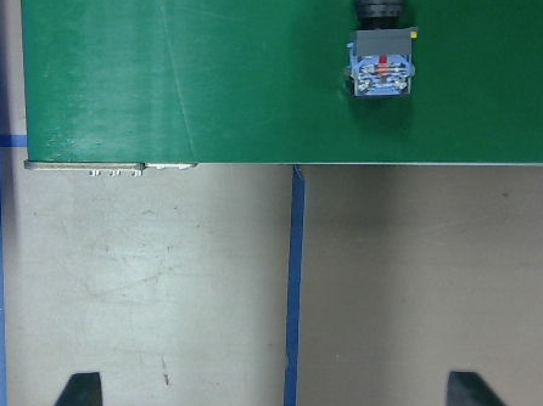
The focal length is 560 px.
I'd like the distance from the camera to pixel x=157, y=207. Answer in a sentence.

Pixel x=157, y=207 is at a depth of 44.1 centimeters.

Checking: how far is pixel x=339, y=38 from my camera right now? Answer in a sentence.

The estimated depth of pixel x=339, y=38 from the camera is 35.8 centimeters.

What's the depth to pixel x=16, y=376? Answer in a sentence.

Looking through the camera, pixel x=16, y=376 is about 46.1 centimeters away.

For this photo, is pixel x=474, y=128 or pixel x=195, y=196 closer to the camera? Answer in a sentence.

Of pixel x=474, y=128 and pixel x=195, y=196, the lower depth value goes to pixel x=474, y=128.

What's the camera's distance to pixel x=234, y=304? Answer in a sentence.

Pixel x=234, y=304 appears at a camera distance of 45.8 centimeters.

